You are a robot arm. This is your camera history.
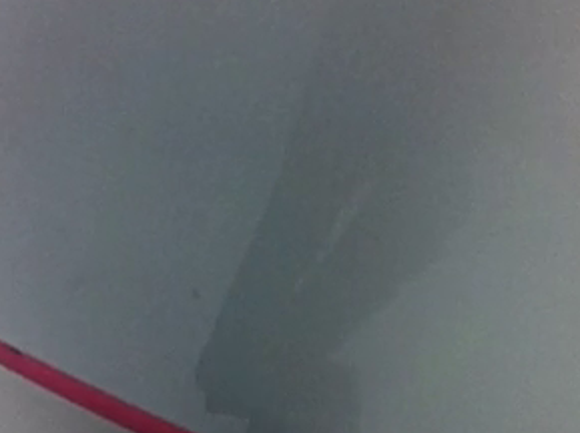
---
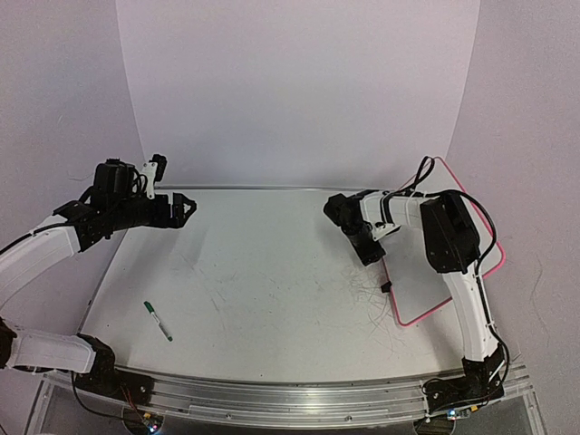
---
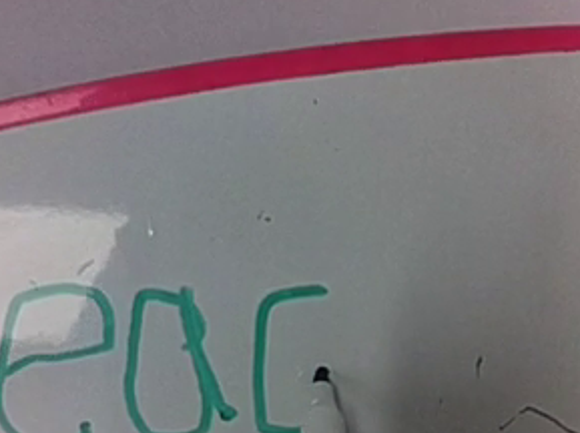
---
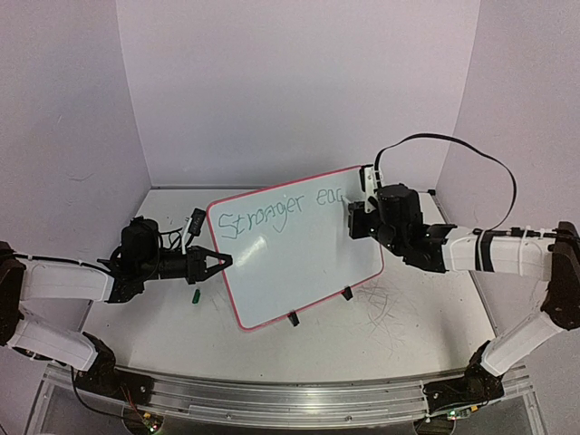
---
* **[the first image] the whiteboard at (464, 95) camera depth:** 0.11 m
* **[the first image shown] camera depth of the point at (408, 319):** 0.11 m
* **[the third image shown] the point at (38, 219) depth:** 0.13 m
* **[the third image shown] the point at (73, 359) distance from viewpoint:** 0.13 m
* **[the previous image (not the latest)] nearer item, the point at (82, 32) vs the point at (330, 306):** the point at (330, 306)
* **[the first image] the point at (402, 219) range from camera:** 0.11 m
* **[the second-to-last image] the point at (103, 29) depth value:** 0.57 m
